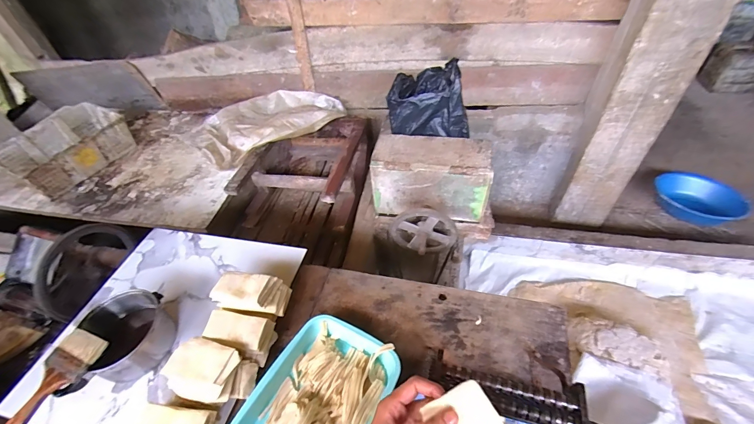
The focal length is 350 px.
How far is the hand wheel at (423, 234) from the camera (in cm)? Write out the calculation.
Edges: (388, 231), (456, 231)
Physical span ≈ 20.7 cm
Apparent span = 456 - 388 = 68 px
Depth = focal length * physical span / apparent span = 350 * 20.7 / 68 = 106.5 cm
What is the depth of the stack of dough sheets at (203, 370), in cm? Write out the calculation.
Edges: (160, 370), (257, 370)
Physical span ≈ 18.1 cm
Apparent span = 257 - 160 = 97 px
Depth = focal length * physical span / apparent span = 350 * 18.1 / 97 = 65.3 cm
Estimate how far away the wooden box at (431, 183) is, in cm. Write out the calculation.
Edges: (370, 178), (493, 178)
Physical span ≈ 39.1 cm
Apparent span = 493 - 370 = 123 px
Depth = focal length * physical span / apparent span = 350 * 39.1 / 123 = 111.3 cm
